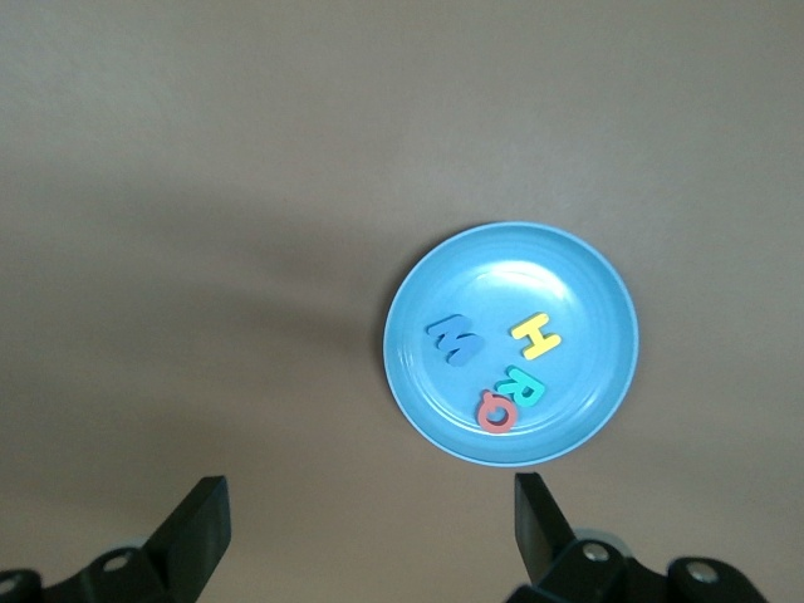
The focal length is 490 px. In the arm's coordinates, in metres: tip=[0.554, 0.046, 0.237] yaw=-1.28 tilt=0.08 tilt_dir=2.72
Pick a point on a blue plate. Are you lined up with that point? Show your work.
Blue plate: pixel (511, 342)
Going straight down, the gripper lands at: (402, 329)
Error right in the picture ≈ 0.089 m
Error up in the picture ≈ -0.013 m
Picture right, in the arm's axes = (cos(yaw), sin(yaw)) = (cos(-1.28), sin(-1.28)) = (0.287, -0.958)
Picture up, in the arm's axes = (-sin(yaw), cos(yaw)) = (0.958, 0.287)
Move = error right · picture right + error up · picture up = 0.089 · (0.287, -0.958) + (-0.013) · (0.958, 0.287) = (0.013, -0.089) m
New position = tip + move = (0.554, 0.046) + (0.013, -0.089) = (0.567, -0.043) m
Length of the move = √(0.013² + (-0.089)²) = 0.090 m
Lined up (within 0.02 m)? 0.090 ≥ 0.02, so no
